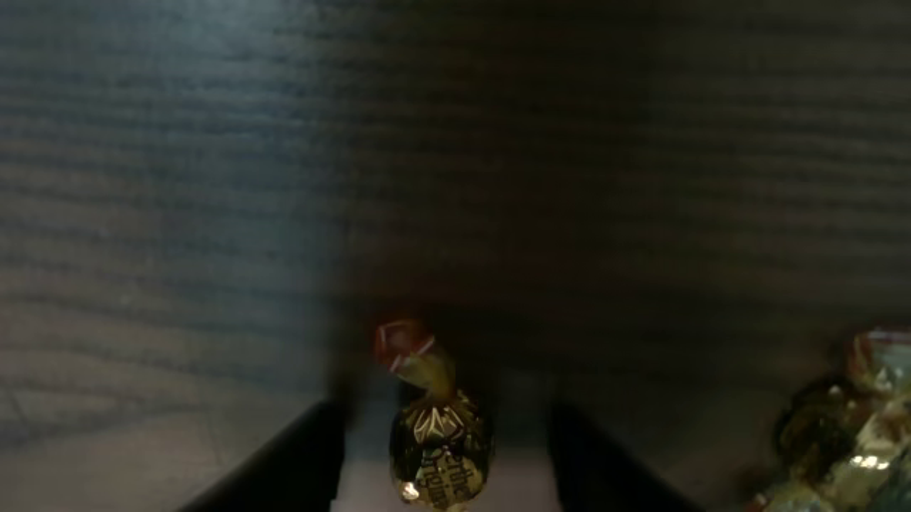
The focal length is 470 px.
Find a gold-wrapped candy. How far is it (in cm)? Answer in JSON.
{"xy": [441, 445], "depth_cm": 8.2}
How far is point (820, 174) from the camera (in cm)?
7.4
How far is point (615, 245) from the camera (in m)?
0.081
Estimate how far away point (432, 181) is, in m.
0.076
